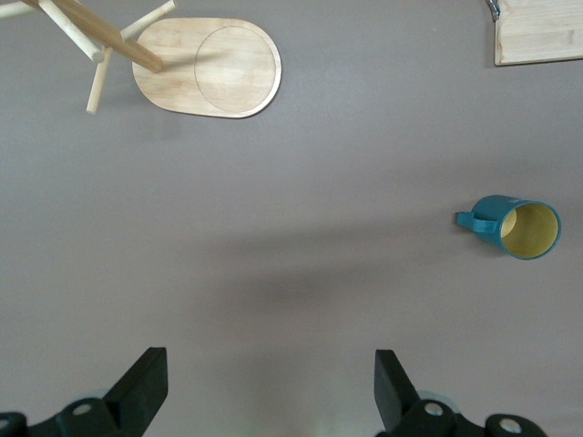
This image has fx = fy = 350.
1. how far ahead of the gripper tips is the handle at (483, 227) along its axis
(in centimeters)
Around 32.1 cm forward.
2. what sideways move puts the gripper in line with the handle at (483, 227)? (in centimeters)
That's 26.9 cm to the right.
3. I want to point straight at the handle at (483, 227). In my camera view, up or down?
It's up.
